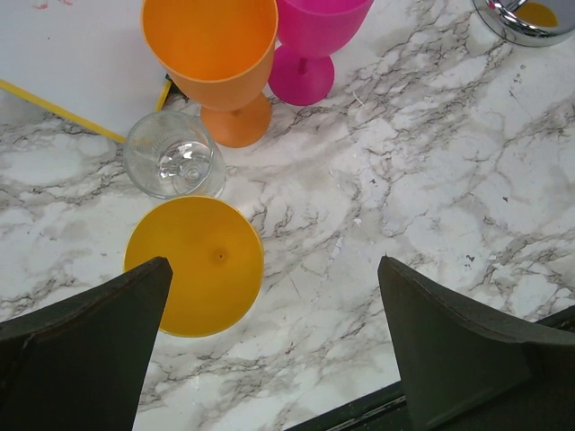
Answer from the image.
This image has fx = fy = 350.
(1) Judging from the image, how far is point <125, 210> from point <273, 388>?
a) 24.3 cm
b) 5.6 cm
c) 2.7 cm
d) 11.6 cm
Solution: a
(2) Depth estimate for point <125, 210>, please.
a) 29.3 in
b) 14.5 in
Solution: b
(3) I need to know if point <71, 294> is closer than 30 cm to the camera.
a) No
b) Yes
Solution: a
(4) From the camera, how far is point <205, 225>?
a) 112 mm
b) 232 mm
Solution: b
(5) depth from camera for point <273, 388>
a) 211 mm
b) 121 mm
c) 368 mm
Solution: c
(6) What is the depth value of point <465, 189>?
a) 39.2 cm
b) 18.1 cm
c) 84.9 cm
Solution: a
